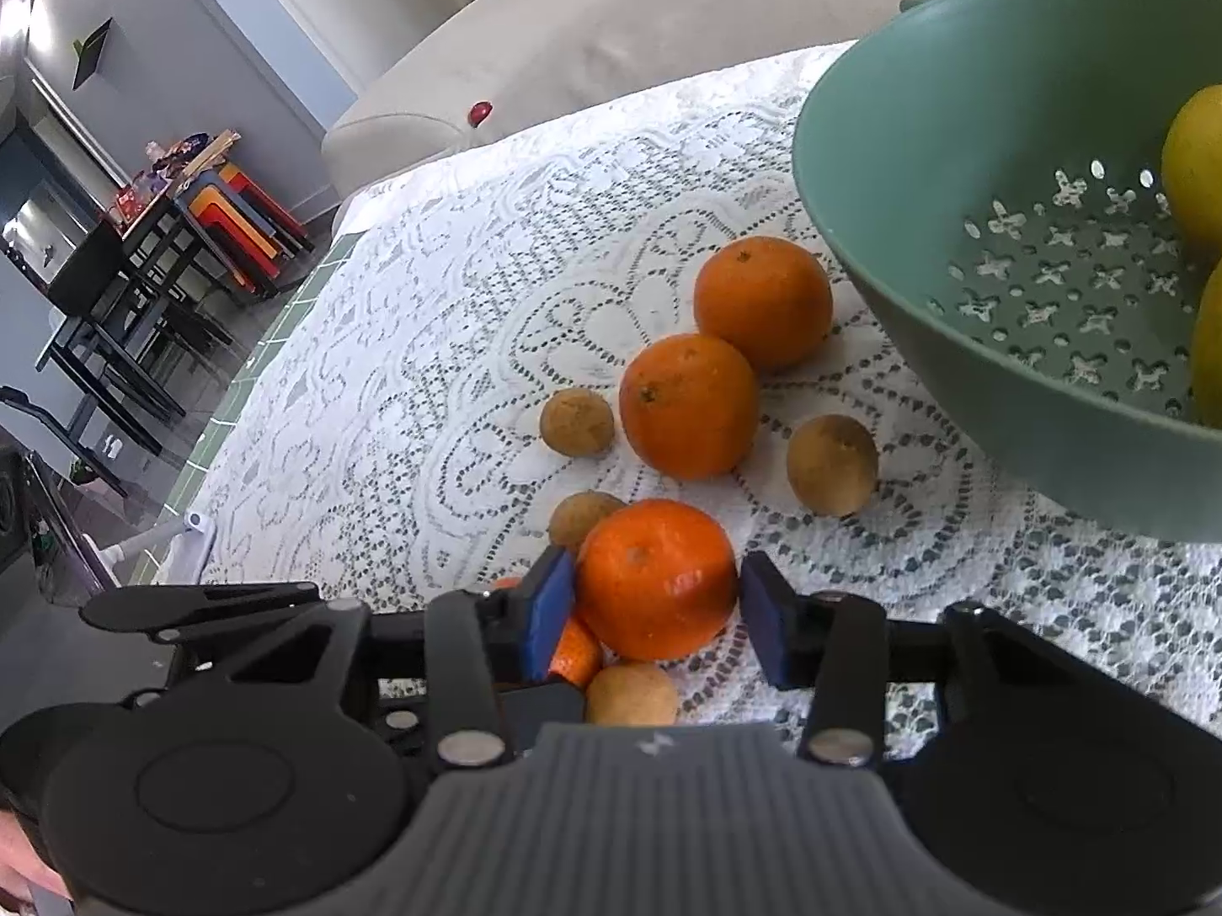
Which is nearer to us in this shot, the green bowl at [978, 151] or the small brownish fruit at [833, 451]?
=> the small brownish fruit
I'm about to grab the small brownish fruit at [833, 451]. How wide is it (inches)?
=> approx. 1.0 in
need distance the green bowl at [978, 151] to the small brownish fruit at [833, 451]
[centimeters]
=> approx. 12.6 cm
